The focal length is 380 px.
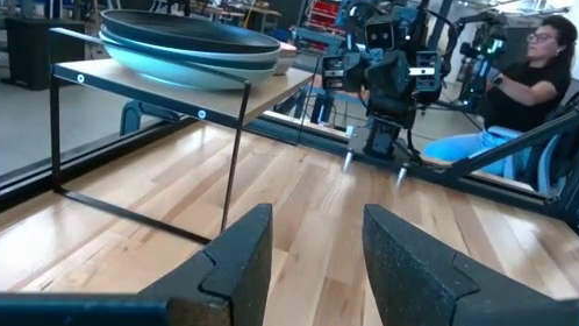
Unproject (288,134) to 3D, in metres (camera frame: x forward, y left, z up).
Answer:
(0.782, 0.001, 0.059)

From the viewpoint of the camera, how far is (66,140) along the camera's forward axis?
2.582 m

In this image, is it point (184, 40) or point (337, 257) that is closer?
point (184, 40)

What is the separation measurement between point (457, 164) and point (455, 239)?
0.237 m

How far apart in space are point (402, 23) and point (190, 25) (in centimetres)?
32.6

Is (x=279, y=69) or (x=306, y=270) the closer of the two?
(x=306, y=270)

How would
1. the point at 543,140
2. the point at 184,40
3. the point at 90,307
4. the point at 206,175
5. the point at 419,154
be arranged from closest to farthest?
the point at 90,307 → the point at 184,40 → the point at 206,175 → the point at 543,140 → the point at 419,154

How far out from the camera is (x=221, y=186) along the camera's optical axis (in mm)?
528

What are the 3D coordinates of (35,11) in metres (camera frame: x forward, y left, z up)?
(3.513, 2.421, 1.447)

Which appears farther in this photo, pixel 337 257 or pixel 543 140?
pixel 543 140

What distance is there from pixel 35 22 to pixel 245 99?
12.348 ft

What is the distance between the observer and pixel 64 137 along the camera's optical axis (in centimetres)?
261.5

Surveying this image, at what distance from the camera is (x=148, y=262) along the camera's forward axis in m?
0.357

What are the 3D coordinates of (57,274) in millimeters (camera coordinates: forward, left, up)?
(319, 198, -95)

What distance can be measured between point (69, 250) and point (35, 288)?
0.050 m

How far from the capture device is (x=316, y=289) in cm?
37.5

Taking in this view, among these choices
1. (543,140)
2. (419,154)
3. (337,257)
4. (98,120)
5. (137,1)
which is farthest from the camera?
(137,1)

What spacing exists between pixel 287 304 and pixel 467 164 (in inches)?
20.64

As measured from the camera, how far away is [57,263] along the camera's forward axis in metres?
0.330

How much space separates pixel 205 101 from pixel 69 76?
13.9 cm

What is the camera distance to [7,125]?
257.0cm

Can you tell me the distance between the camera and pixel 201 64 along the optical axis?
0.350 meters

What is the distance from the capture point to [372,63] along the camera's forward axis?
580 millimetres
